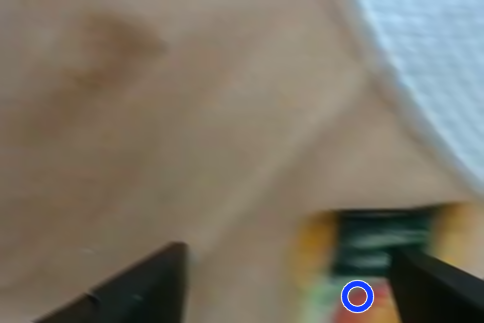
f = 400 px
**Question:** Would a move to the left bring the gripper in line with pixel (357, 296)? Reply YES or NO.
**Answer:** NO

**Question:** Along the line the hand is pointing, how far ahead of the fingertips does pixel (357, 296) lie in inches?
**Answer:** 0.7 in

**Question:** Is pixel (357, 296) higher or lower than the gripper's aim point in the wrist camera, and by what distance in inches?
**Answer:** down: 0.9 in

